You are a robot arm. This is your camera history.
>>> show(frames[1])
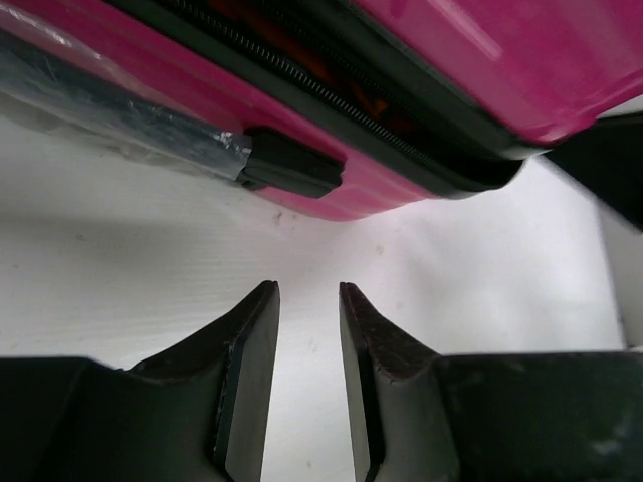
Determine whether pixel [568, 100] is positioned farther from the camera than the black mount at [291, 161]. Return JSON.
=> {"estimate": false}
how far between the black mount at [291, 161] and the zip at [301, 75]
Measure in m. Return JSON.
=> {"estimate_m": 0.040}
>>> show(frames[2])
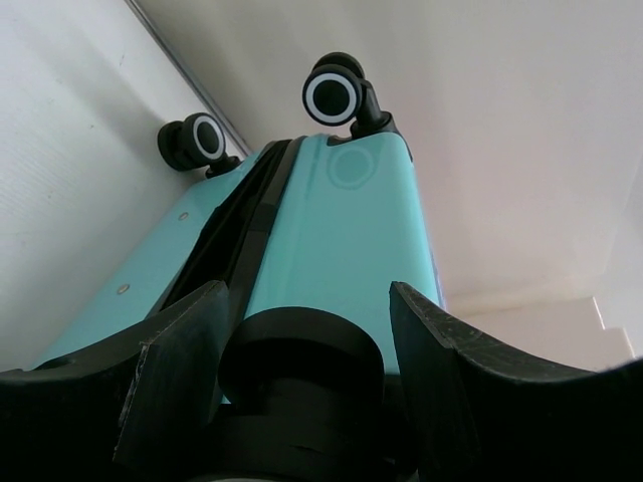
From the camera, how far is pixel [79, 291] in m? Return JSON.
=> {"estimate_m": 0.305}
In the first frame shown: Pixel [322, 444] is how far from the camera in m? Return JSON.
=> {"estimate_m": 0.240}
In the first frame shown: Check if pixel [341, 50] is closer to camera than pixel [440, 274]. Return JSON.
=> {"estimate": true}
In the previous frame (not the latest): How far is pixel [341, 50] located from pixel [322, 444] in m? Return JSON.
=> {"estimate_m": 0.220}
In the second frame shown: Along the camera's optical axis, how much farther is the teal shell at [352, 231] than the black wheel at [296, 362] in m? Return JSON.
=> {"estimate_m": 0.137}
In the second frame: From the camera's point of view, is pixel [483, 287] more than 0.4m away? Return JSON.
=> {"estimate": true}
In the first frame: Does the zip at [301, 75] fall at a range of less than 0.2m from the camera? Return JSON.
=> {"estimate": true}
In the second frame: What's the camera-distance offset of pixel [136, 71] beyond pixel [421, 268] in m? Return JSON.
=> {"estimate_m": 0.187}
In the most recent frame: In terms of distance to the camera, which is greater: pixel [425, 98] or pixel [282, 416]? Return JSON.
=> {"estimate": "pixel [425, 98]"}
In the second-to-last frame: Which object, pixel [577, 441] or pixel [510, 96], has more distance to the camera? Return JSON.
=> {"estimate": "pixel [510, 96]"}
